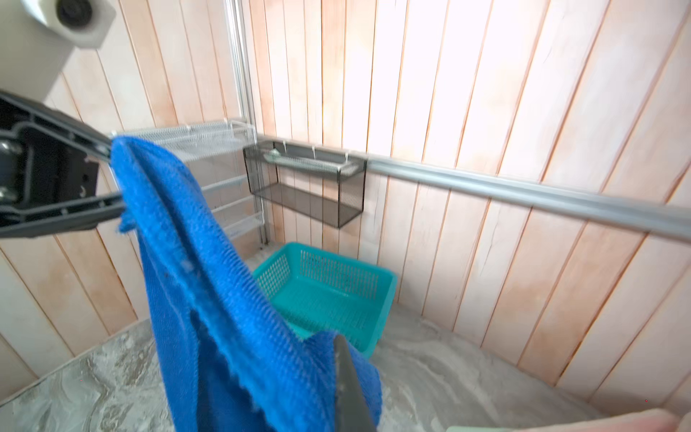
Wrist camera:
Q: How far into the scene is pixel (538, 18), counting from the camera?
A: About 36.5 cm from the camera.
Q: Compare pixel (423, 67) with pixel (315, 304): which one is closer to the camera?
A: Pixel (423, 67) is closest.
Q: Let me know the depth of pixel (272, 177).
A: Close to 77.2 cm.
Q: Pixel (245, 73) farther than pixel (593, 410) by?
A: Just about 30.0 cm.
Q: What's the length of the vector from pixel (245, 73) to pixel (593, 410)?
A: Estimated: 111.8 cm.
